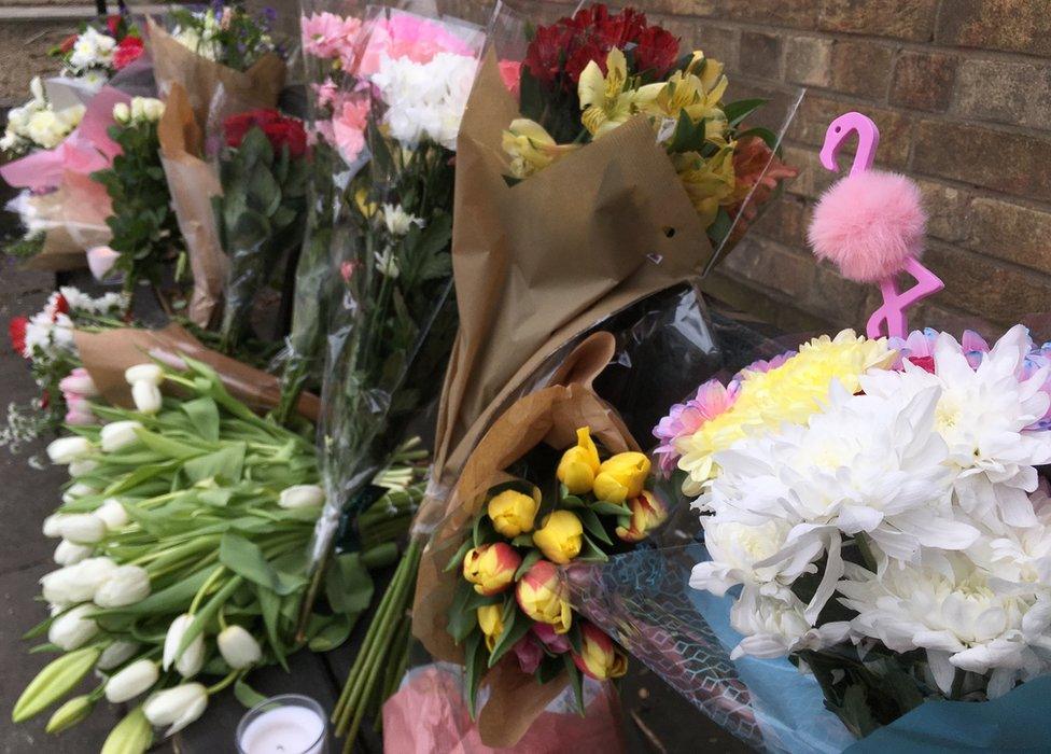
depth margin the cellophane flower wrapping at (390,245) over the yellow chrysanthemum at (781,399) (cm): 42.6
measured distance the yellow chrysanthemum at (781,399) to the spot at (775,36) (cm): 100.5
nearest pick (the pink flamingo ornament, the bouquet of flowers at (258,205)): pink flamingo ornament
depth reading for the brown paper wrapping at (549,254) (cm): 91.6
the spot at (1004,404) observed depth (cm): 63.5
